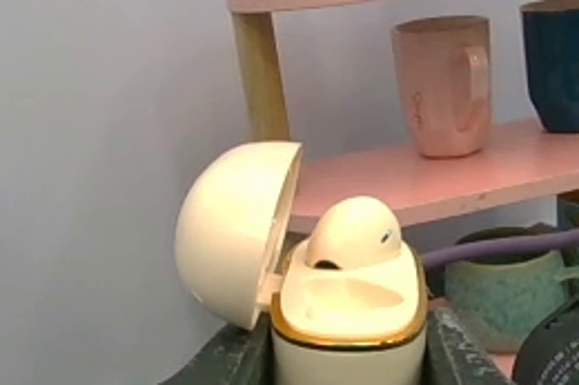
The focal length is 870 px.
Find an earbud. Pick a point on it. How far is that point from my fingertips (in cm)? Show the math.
Where the fingertips would meet: pixel (346, 326), depth ~ 14.9 cm
Earbud: pixel (357, 237), depth ~ 12.8 cm
Forward = object depth - fingertip depth = 12.8 - 14.9 = -2.1 cm
Right of the fingertips ~ 0.2 cm
Down from the fingertips ~ -1.6 cm
Total distance = sqrt(forward**2 + right**2 + down**2) = sqrt((-2.1)**2 + 0.2**2 + (-1.6)**2) = 2.6 cm
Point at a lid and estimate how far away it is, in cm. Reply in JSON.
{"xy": [232, 221], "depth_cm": 12.4}
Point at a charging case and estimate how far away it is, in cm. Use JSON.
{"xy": [350, 326], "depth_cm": 11.7}
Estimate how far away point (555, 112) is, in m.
0.78
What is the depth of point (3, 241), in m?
0.72
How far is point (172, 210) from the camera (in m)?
0.81
